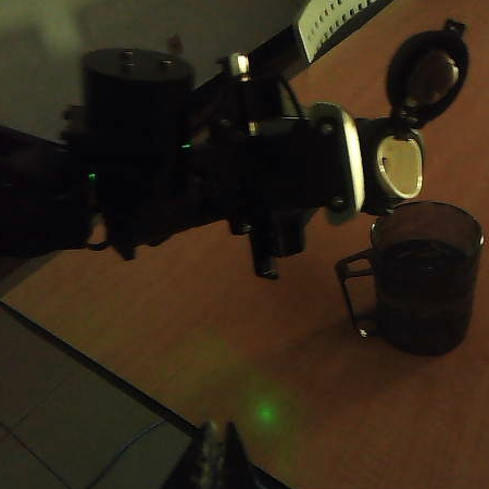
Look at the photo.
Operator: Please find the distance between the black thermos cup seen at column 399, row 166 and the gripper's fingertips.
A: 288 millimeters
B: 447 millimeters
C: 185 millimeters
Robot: A
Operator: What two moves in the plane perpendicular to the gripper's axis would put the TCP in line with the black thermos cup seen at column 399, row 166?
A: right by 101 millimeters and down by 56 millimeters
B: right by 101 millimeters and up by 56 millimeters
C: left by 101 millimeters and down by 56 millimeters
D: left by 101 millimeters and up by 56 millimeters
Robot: A
